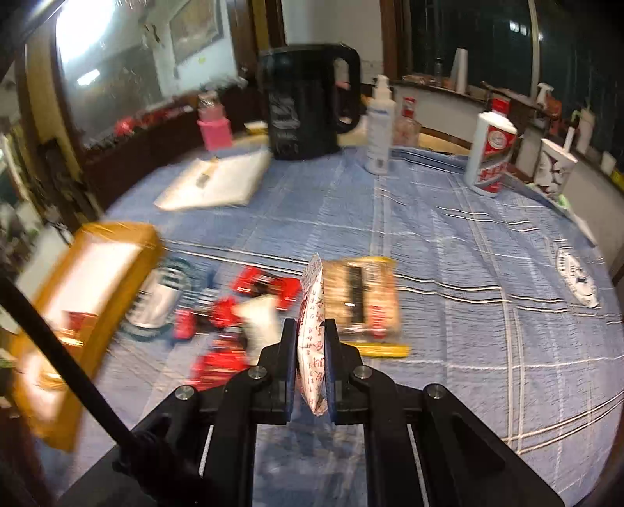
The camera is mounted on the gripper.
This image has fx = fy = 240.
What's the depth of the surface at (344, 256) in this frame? 255 mm
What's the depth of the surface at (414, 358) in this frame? 172 mm
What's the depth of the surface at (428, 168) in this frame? 390 mm
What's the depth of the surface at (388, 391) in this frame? 63 mm
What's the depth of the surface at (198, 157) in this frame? 522 mm
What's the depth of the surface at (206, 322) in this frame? 193 mm
